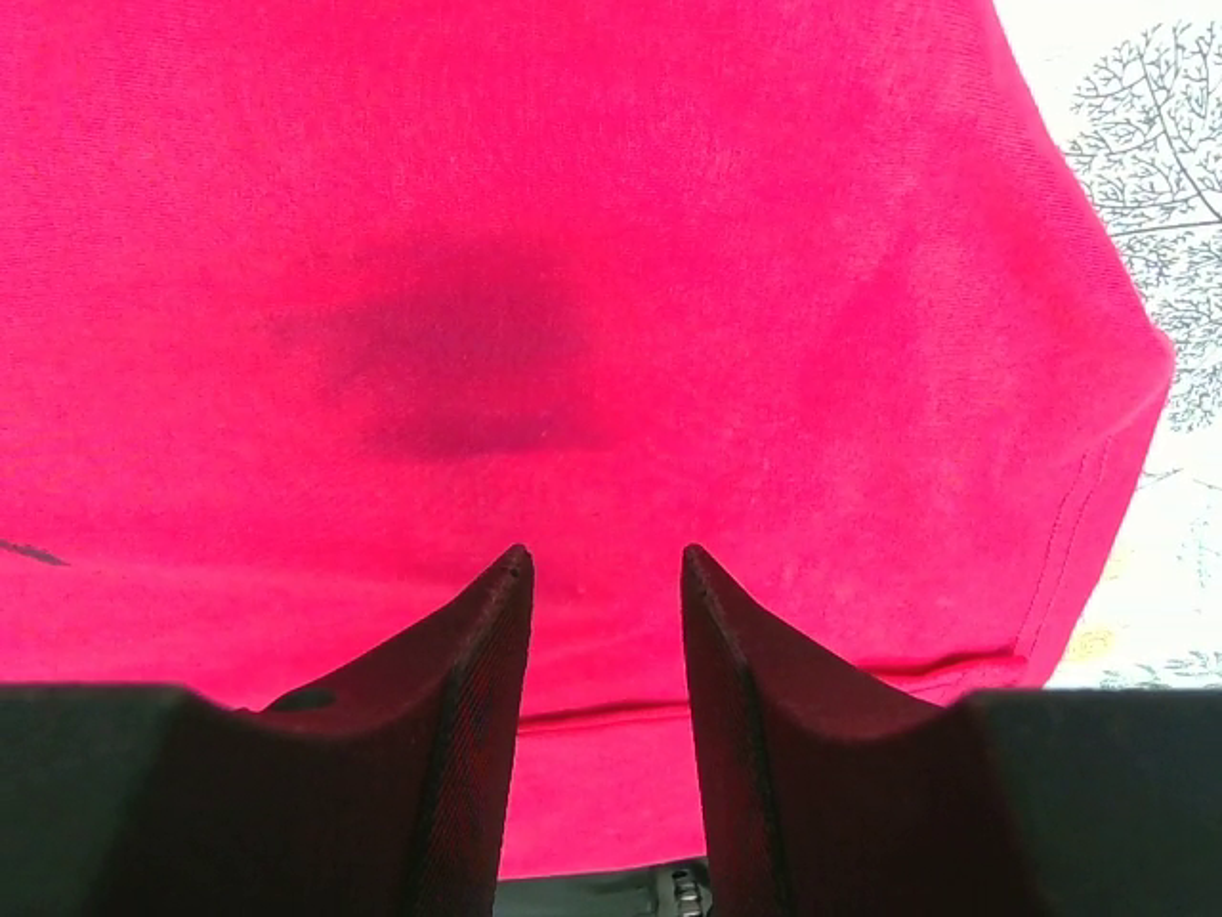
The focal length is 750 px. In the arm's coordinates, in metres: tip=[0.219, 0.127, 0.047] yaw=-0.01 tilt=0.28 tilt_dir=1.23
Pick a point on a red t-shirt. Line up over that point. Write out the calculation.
Red t-shirt: at (396, 291)
Where the gripper would land: (591, 459)
Gap right in the picture ≈ -0.039 m
Gap up in the picture ≈ 0.044 m
Picture right, in the arm's axes = (cos(yaw), sin(yaw)) = (cos(-0.01), sin(-0.01)) = (1.000, -0.010)
Picture up, in the arm's axes = (-sin(yaw), cos(yaw)) = (0.010, 1.000)
Move = gap right × picture right + gap up × picture up = -0.039 × (1.000, -0.010) + 0.044 × (0.010, 1.000) = (-0.039, 0.044) m
Goal = tip + move = (0.219, 0.127) + (-0.039, 0.044) = (0.180, 0.171) m
Distance to move = √((-0.039)² + 0.044²) = 0.059 m
Lined up already (within 0.02 m)? 0.059 ≥ 0.02, so no
